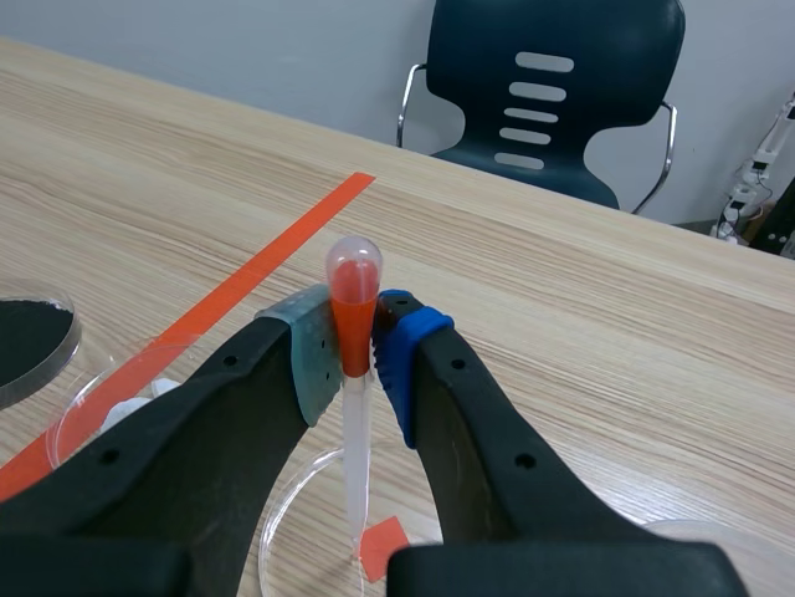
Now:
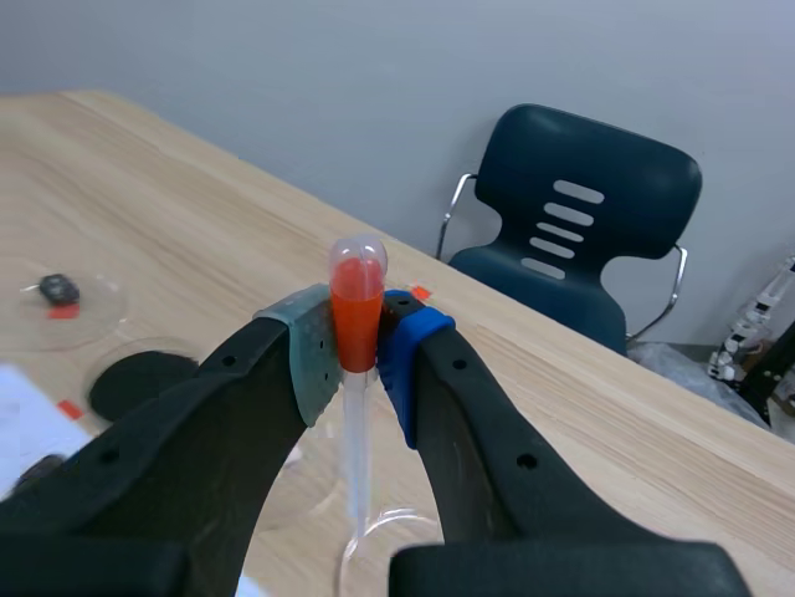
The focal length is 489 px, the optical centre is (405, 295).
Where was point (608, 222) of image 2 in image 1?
[582, 91]
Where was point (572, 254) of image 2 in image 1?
[548, 139]
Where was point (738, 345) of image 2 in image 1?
[738, 212]
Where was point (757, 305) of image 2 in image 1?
[753, 165]
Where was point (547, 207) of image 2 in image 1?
[512, 87]
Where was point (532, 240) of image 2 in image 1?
[502, 131]
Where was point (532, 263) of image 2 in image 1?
[506, 157]
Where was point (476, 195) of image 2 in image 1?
[429, 89]
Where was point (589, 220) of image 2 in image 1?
[561, 94]
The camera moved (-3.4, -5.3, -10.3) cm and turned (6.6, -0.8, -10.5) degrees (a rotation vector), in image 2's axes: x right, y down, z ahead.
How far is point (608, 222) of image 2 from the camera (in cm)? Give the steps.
Same point in image 1: (582, 91)
Lens distortion: small
With the camera's turn undone = (582, 91) rotated by (-6.6, 0.8, 10.5) degrees = (611, 188)
Shift in y = 188 - 222 = -34 px
Pixels from centre = 188 - 295 = -107 px
Depth = (focal length * move down - pixels from centre * move ahead) / shift = (489 * (-5.3) - (-107) * (-10.3)) / (-34) = (-2591.7 - 1102.1) / (-34) = -3693.8 / (-34) = 108.6 cm
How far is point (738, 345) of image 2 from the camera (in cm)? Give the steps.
Same point in image 1: (738, 212)
Lens distortion: small
With the camera's turn undone = (738, 212) rotated by (-6.6, 0.8, 10.5) degrees = (751, 331)
Shift in y = 331 - 345 = -14 px
Pixels from centre = 331 - 295 = 36 px
Depth = (focal length * move down - pixels from centre * move ahead) / shift = (489 * (-5.3) - 36 * (-10.3)) / (-14) = (-2591.7 - (-370.8)) / (-14) = -2220.9 / (-14) = 158.6 cm
